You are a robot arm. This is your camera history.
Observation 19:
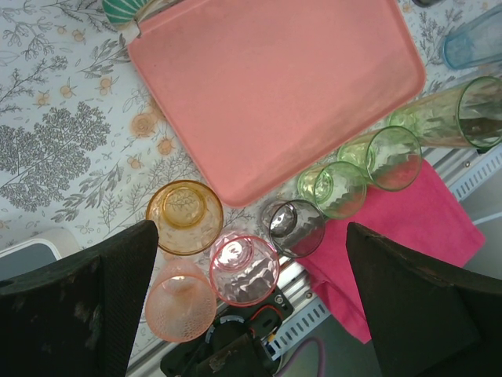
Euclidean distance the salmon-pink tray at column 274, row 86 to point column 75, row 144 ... 0.273 m
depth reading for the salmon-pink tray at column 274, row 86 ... 0.432 m
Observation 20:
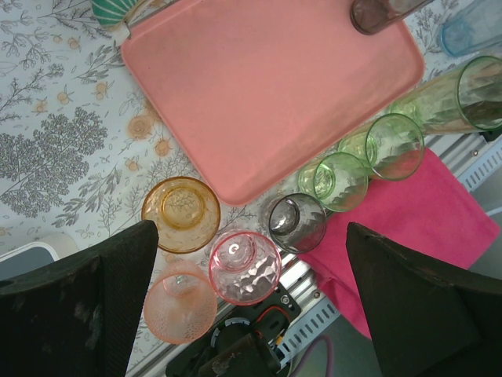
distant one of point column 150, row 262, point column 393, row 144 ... point column 393, row 144
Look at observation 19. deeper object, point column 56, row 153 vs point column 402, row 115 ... point column 402, row 115
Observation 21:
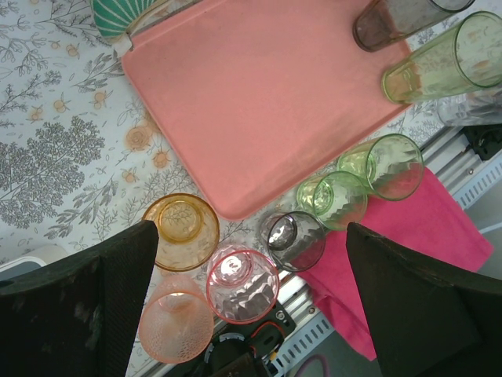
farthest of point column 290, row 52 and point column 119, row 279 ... point column 290, row 52
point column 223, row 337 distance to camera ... 0.423 m
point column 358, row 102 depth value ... 0.457 m
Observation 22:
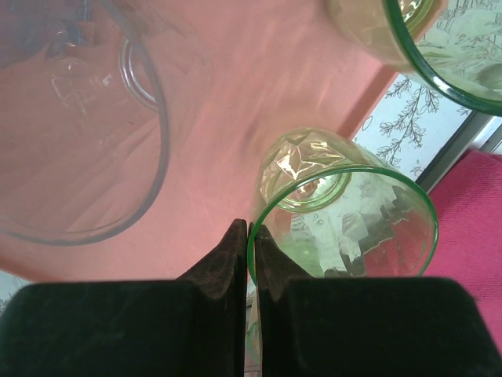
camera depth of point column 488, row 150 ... 0.220 m
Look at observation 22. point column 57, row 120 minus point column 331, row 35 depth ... 0.038 m
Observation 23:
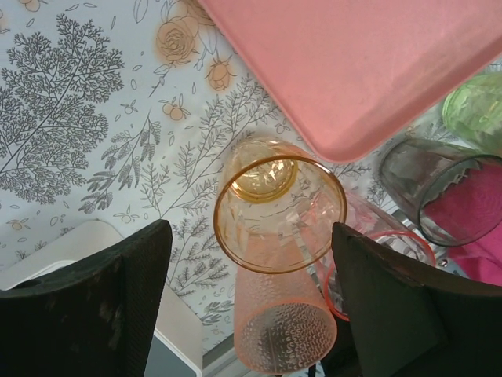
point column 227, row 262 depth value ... 0.311 m
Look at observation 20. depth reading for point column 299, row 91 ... 0.439 m
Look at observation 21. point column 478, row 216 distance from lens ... 0.522 m
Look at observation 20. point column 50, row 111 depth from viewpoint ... 0.380 m
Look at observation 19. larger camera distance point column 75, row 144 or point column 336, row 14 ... point column 336, row 14
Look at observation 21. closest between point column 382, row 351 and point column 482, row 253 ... point column 382, row 351
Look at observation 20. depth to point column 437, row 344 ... 0.075 m
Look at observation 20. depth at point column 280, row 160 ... 0.437 m
